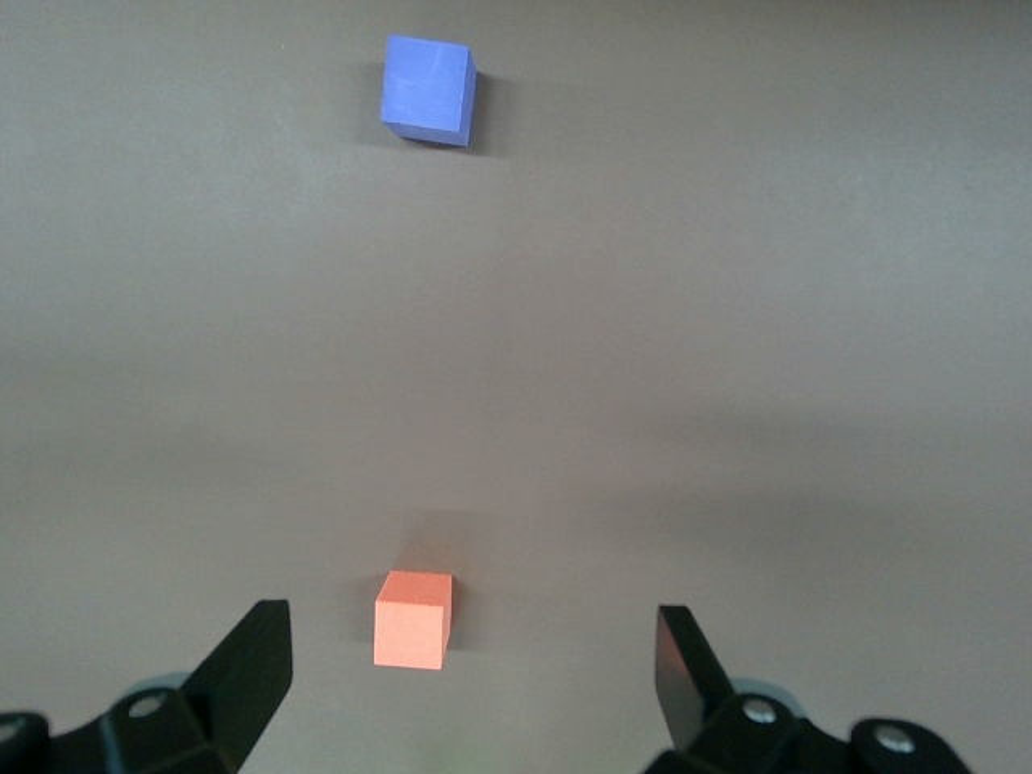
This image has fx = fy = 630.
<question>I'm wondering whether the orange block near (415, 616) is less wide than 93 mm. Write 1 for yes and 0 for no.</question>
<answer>1</answer>
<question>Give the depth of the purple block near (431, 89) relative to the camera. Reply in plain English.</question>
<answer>The z-distance from the camera to the purple block near (431, 89) is 454 mm.</answer>
